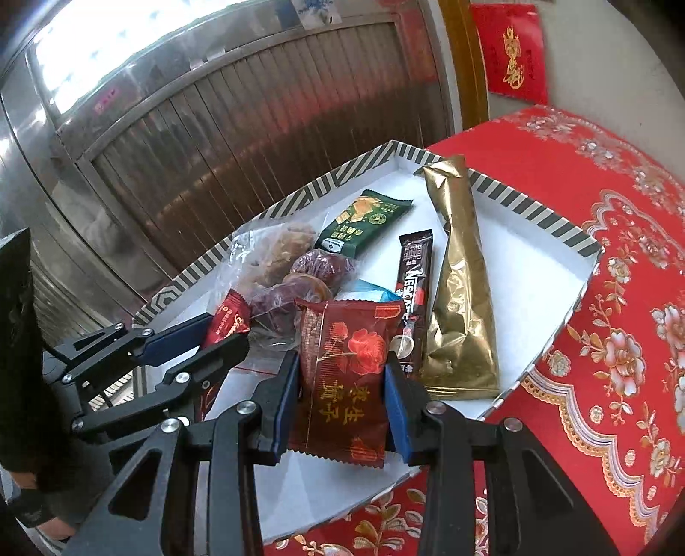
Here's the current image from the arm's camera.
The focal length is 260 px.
Query: How far away does the point at (275, 163) sit from the point where this was shot?
Options: 41.4 centimetres | 11.6 centimetres | 17.7 centimetres | 27.1 centimetres
Result: 41.4 centimetres
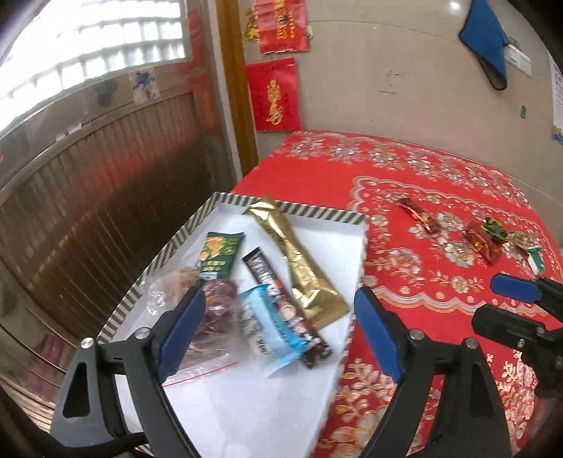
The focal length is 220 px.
Query: How far away does the point at (245, 390) sit from the point where this was shot?
Options: 30.9 centimetres | 14.8 centimetres
Result: 14.8 centimetres
